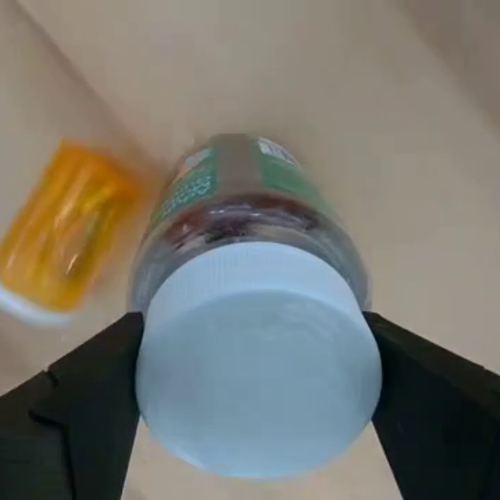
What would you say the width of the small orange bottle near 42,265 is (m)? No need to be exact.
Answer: ~0.04 m
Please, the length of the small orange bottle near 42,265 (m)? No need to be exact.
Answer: ~0.07 m
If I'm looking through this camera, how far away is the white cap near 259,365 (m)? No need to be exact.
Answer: ~0.08 m
